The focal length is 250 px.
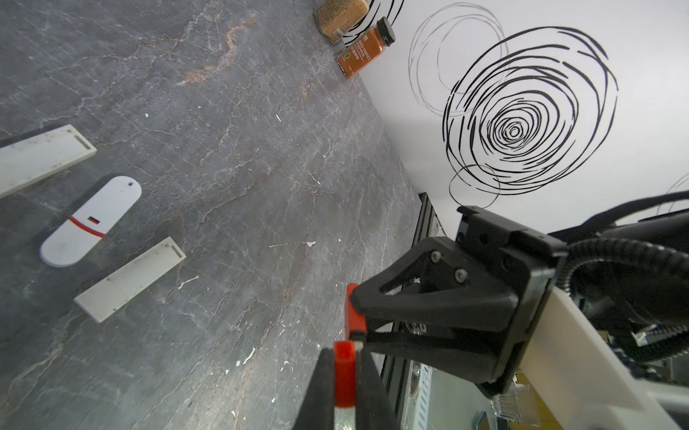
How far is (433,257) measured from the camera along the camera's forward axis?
16.1 centimetres

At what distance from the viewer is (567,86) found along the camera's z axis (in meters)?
0.504

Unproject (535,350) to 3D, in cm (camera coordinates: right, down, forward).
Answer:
(10.7, 7.1, 14.1)

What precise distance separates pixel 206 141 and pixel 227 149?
0.064ft

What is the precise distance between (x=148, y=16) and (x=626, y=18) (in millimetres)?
707

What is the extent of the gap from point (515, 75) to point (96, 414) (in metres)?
0.726

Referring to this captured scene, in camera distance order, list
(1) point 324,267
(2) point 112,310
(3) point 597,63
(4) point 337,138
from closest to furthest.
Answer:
1. (2) point 112,310
2. (1) point 324,267
3. (4) point 337,138
4. (3) point 597,63

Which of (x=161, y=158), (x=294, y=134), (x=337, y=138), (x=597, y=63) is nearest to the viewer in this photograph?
(x=161, y=158)

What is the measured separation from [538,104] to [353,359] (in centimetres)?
65.9

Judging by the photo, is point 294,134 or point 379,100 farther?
point 379,100

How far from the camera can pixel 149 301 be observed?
162 millimetres

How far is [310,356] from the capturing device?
0.249 meters

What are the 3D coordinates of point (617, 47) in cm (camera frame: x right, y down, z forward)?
(49.1, -28.4, 45.6)

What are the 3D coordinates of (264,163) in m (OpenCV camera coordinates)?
(-0.086, -0.052, 0.273)

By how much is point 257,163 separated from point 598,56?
0.639m

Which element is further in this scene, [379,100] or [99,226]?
[379,100]

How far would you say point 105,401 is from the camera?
0.441 feet

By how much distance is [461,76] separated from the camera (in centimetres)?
55.7

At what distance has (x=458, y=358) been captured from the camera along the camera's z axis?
0.136 m

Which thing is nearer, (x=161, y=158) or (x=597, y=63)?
(x=161, y=158)

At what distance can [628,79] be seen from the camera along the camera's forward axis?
0.471 metres

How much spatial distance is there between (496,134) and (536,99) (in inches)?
3.56

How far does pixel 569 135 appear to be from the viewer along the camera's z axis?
1.775ft
